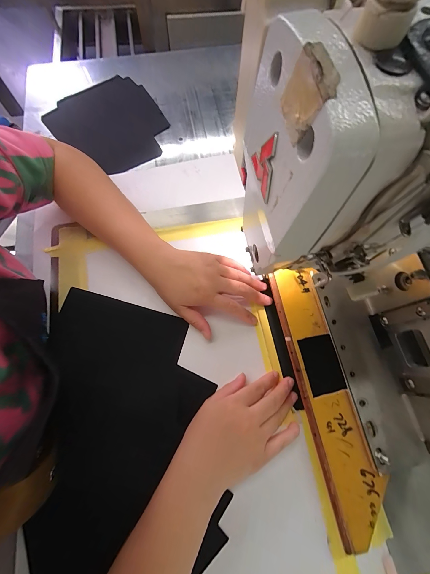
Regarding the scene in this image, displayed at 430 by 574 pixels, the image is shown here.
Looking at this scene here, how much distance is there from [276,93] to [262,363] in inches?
10.63

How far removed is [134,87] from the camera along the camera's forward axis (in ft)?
1.52

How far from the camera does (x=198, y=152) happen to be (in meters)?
0.41

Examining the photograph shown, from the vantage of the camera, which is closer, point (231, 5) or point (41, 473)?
point (41, 473)

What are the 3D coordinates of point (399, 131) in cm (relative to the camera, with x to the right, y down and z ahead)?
(7.2, -6.1, 9.3)

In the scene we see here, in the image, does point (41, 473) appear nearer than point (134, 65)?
Yes

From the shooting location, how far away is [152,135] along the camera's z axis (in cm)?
42.5

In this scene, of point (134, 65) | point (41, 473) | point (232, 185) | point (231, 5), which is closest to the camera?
point (41, 473)

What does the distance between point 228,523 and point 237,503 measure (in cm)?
2.0

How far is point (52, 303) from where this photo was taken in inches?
12.75

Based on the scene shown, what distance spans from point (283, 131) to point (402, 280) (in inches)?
8.27

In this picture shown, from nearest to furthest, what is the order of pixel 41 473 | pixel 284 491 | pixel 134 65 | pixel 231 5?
pixel 41 473 → pixel 284 491 → pixel 134 65 → pixel 231 5

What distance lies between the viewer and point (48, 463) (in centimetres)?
22.5

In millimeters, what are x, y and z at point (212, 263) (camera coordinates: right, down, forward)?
(-3, -30, 309)

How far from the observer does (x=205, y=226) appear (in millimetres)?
370

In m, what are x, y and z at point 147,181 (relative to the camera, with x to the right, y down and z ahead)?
(-0.114, -0.177, 0.399)

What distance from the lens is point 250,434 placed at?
0.773ft

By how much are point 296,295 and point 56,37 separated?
2.18 m

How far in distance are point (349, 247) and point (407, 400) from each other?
0.20 m

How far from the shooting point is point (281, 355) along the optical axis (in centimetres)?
31.1

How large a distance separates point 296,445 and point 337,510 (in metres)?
0.06

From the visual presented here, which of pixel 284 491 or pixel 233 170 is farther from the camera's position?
pixel 233 170

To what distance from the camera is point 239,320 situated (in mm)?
319
